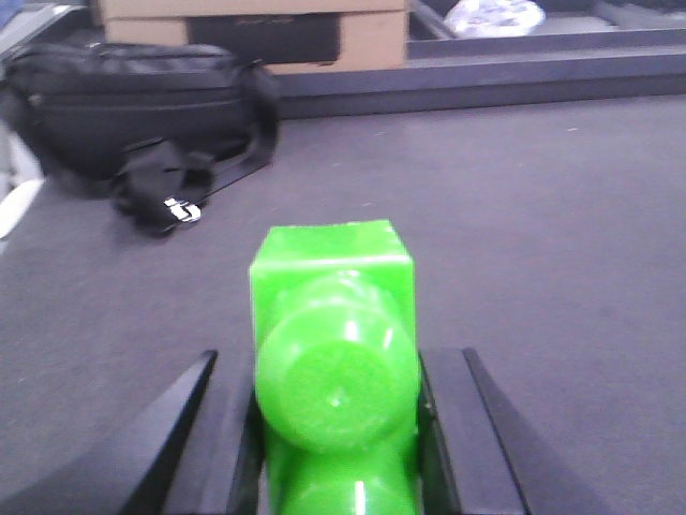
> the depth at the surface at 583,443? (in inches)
15.4 in.
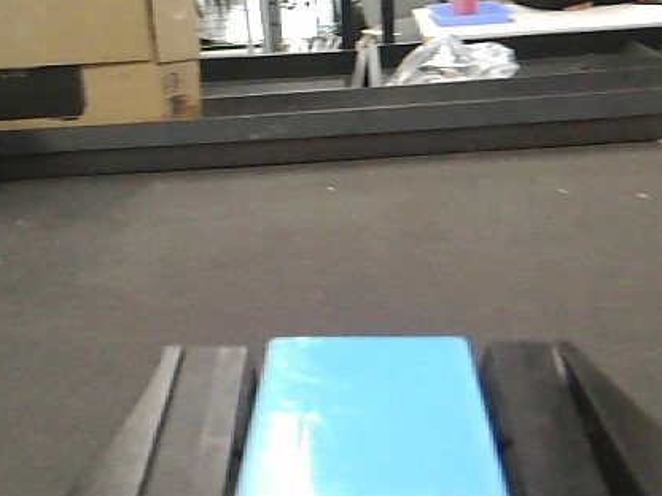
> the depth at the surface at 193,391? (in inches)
3.9 in.
